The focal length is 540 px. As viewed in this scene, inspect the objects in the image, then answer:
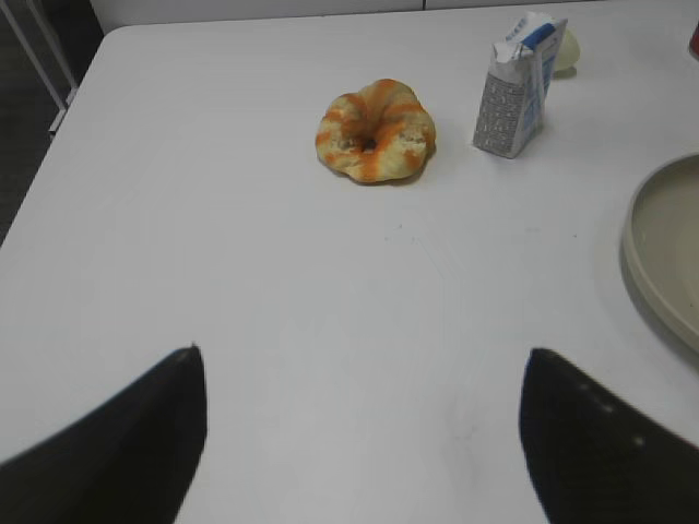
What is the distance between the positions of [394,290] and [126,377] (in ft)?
0.649

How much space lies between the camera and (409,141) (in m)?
0.472

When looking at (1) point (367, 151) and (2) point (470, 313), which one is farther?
(1) point (367, 151)

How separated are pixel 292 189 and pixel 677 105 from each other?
1.265 feet

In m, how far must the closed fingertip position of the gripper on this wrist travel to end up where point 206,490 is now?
0.246

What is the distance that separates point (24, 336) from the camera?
393 millimetres

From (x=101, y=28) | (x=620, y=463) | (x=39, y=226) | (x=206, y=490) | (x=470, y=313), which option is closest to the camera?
(x=620, y=463)

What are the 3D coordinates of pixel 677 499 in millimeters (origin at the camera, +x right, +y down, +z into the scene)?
(40, 31, 66)

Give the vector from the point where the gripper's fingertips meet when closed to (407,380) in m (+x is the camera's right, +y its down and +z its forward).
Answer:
(0.037, 0.059, 0.239)

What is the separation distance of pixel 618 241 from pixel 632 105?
184 mm

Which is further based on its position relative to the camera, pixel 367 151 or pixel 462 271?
pixel 367 151

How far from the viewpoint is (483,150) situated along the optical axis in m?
0.502

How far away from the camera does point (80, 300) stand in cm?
41.1

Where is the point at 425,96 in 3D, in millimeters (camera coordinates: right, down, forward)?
(78, -153, 557)

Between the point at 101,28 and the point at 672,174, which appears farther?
the point at 101,28

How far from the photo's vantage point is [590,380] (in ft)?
0.332

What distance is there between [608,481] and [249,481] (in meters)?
0.281

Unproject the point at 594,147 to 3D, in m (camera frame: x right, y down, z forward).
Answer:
(0.225, -0.088, 0.497)

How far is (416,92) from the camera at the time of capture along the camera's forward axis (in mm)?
562

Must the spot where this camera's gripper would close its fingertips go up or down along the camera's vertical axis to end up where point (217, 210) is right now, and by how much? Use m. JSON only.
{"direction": "up", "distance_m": 0.061}

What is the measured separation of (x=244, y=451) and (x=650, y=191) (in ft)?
1.190

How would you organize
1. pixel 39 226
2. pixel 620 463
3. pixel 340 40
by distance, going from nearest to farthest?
pixel 620 463 → pixel 39 226 → pixel 340 40

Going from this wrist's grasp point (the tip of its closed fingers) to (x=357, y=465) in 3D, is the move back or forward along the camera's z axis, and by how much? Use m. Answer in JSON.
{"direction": "forward", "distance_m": 0.206}

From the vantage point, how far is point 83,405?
0.358 metres

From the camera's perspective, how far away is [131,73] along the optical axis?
605 millimetres

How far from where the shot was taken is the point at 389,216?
45.3 centimetres

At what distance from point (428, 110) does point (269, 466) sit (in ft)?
1.206
